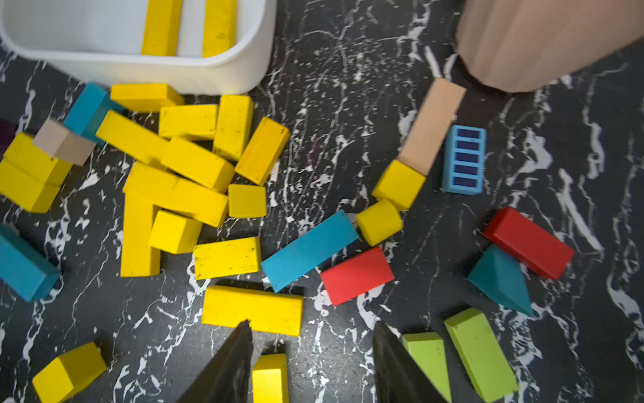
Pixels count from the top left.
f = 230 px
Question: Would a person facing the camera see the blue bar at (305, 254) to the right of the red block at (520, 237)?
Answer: yes

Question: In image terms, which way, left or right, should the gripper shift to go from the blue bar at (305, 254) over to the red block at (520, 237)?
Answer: right

